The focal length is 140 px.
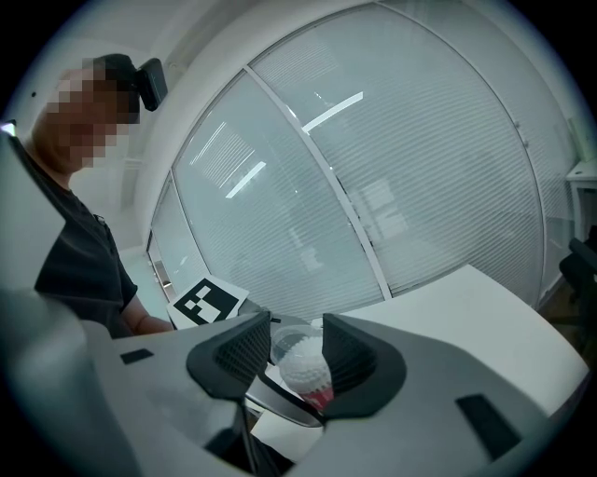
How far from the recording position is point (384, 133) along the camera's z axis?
434mm

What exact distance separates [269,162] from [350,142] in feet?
1.265

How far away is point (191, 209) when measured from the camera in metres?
0.930

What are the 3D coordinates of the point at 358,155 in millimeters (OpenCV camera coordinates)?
(243, -344, 495)

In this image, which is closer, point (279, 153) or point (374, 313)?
point (374, 313)

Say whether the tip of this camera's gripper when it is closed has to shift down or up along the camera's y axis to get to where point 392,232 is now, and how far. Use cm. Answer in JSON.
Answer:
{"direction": "up", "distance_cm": 8.4}

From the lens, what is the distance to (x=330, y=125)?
50.2 cm

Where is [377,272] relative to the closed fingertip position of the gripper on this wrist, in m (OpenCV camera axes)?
(0.344, 0.086, 0.444)

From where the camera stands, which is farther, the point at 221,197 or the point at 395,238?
the point at 221,197

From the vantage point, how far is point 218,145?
0.728 m

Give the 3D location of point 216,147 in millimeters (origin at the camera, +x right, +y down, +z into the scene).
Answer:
(-524, -595, 737)

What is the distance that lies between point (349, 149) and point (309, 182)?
218 millimetres

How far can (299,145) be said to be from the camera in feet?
1.862

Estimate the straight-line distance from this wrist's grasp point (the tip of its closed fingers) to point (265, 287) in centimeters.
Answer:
75.7

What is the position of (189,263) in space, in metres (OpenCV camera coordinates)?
(-0.965, 0.206, 1.066)

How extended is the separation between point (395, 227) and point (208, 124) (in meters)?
1.310

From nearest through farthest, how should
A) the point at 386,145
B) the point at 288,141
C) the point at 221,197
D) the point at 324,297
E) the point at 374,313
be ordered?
the point at 386,145 < the point at 374,313 < the point at 288,141 < the point at 324,297 < the point at 221,197

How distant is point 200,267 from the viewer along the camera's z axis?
101.0 cm

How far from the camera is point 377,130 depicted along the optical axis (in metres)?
0.441

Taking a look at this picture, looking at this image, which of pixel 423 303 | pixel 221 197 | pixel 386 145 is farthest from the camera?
pixel 221 197

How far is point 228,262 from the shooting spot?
0.875m

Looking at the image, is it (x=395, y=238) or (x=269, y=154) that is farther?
(x=269, y=154)

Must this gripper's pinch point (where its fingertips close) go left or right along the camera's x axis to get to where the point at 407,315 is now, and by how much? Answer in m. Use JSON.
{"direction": "right", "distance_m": 0.400}

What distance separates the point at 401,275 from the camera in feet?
1.718

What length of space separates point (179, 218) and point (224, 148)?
0.752m

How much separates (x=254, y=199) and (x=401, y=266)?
0.771m

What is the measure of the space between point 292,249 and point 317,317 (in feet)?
1.328
